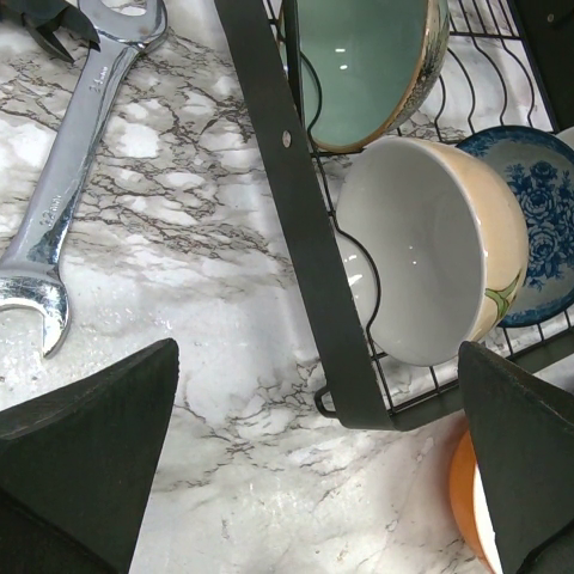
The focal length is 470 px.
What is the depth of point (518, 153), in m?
0.287
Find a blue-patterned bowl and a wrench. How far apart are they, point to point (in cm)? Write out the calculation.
Blue-patterned bowl: at (554, 185), depth ≈ 28.7 cm
Wrench: at (25, 280), depth ≈ 21.8 cm
Gap across the image ≈ 28.6 cm
Depth gap = 28.7 − 21.8 = 6.9 cm
Total distance = √(gap across the image² + depth gap²) = √(28.6² + 6.9²) = 29.4 cm
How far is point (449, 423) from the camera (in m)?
0.319
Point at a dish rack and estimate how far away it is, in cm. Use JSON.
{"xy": [511, 47], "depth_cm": 44.0}
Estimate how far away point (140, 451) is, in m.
0.119
